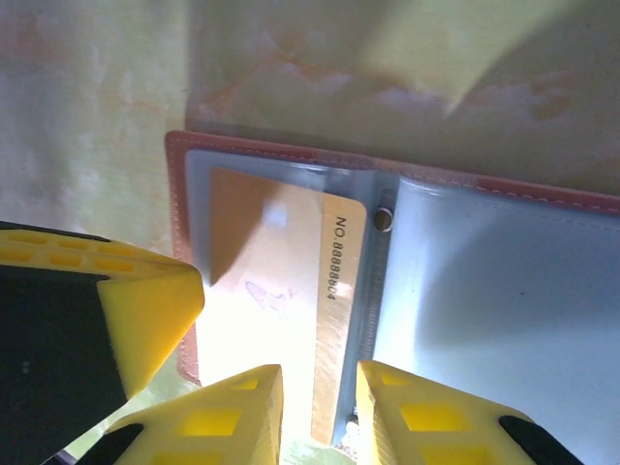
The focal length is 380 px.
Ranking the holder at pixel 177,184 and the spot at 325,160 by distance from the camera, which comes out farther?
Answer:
the holder at pixel 177,184
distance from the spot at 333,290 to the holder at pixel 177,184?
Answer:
roughly 71 millimeters
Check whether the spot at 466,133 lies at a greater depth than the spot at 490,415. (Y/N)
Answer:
Y
